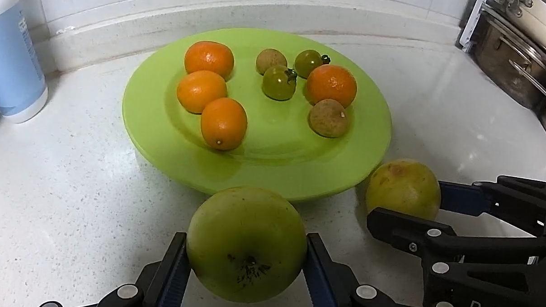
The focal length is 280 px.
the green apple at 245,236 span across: 1.8 inches
